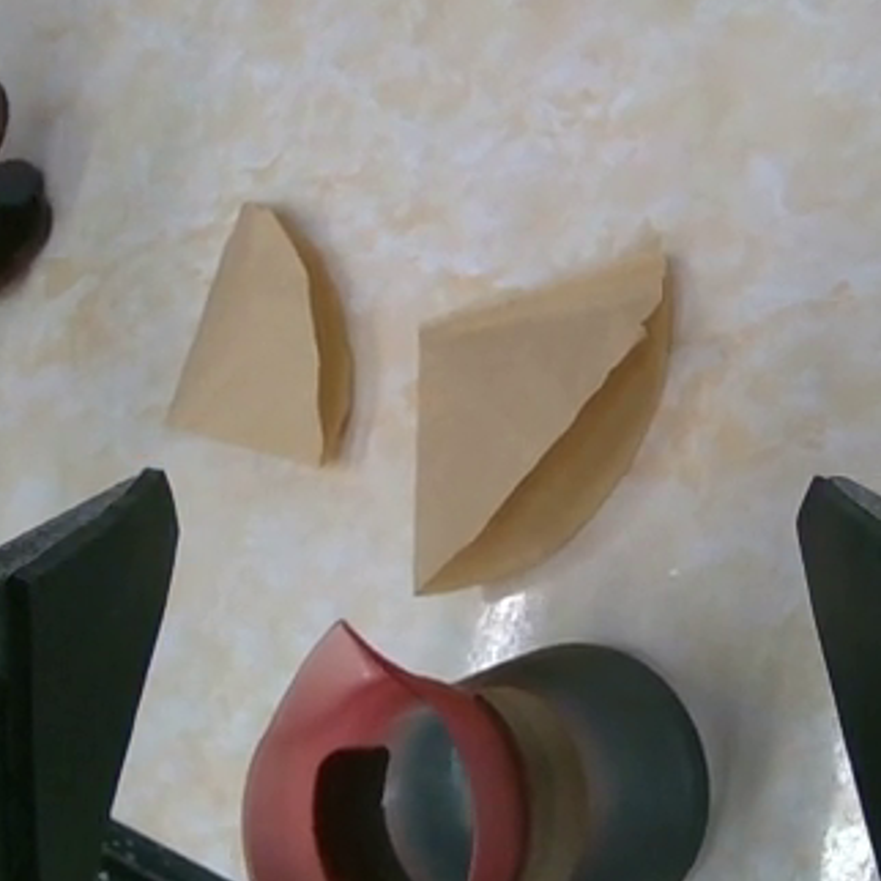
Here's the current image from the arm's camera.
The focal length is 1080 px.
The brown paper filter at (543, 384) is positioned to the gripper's right.
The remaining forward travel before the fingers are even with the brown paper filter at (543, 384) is 6 inches.
